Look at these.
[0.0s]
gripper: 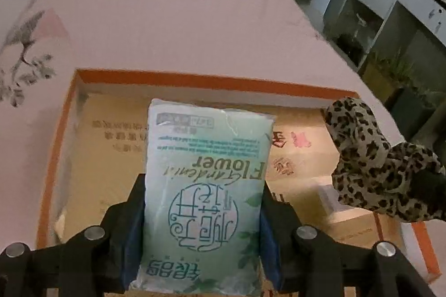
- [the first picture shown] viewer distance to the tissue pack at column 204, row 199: 0.093 meters
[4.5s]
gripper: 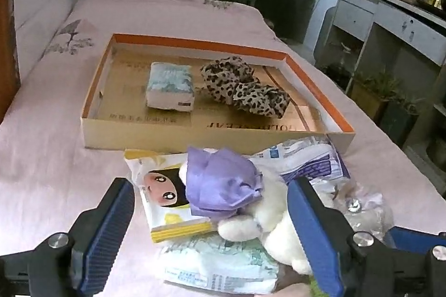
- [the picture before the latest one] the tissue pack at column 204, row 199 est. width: 0.042 meters
